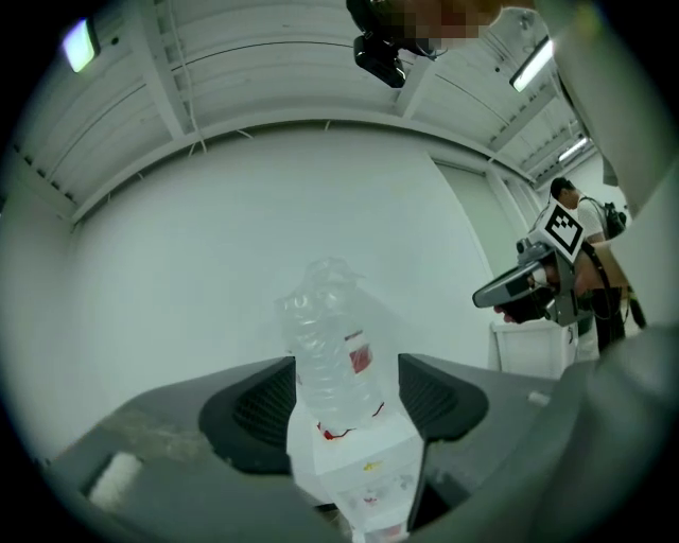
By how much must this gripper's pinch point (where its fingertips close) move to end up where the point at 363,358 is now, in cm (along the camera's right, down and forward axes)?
(4.7, 17.6, 29.4)

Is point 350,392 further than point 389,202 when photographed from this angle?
No

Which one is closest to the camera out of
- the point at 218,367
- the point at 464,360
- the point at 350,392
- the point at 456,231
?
the point at 350,392

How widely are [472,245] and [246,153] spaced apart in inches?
70.35

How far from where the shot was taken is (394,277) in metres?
0.835

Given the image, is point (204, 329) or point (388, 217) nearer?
point (204, 329)

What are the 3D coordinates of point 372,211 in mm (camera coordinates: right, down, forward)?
(179, -379, 909)

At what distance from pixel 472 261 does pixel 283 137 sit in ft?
5.498

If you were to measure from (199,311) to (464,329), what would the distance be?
4.951 ft

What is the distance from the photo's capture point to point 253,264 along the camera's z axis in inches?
29.12

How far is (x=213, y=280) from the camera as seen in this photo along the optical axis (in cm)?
69.0

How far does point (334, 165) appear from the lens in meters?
0.949

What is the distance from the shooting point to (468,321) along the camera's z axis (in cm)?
85.2

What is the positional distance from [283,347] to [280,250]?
47.0 centimetres

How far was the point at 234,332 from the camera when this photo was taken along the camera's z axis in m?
0.657

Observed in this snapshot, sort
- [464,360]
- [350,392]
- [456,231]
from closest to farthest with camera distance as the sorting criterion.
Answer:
[350,392] < [464,360] < [456,231]

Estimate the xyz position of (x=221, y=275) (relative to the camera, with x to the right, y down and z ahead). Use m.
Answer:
(-0.621, 0.001, 0.702)

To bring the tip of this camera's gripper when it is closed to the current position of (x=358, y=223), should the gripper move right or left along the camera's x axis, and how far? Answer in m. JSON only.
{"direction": "right", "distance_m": 0.077}

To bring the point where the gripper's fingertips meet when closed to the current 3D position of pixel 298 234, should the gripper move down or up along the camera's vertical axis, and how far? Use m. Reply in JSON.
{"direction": "up", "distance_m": 0.264}

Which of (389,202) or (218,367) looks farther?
(389,202)

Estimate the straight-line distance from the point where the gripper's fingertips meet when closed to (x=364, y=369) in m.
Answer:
0.358

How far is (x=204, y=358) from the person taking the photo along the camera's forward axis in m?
0.599

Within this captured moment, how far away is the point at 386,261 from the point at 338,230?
30.8cm

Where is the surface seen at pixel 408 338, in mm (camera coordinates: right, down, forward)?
(346, 336, 773)

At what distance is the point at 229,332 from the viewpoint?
0.652 m

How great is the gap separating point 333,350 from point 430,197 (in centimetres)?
119.8

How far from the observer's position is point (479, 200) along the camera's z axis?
1.370 m
